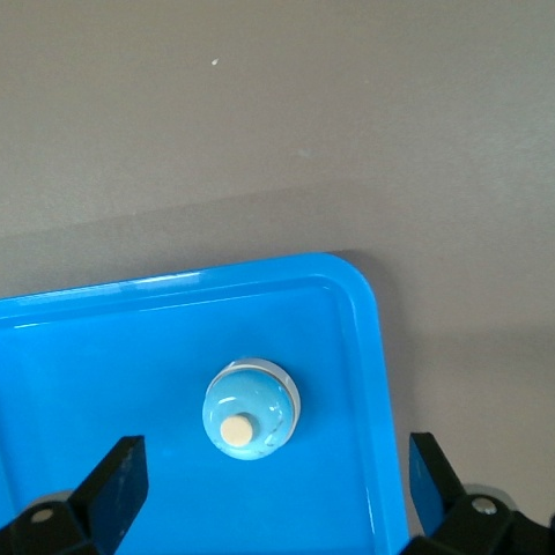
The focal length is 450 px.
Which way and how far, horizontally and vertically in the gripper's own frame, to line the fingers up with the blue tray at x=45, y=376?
left: 18.2 cm, then down: 3.2 cm

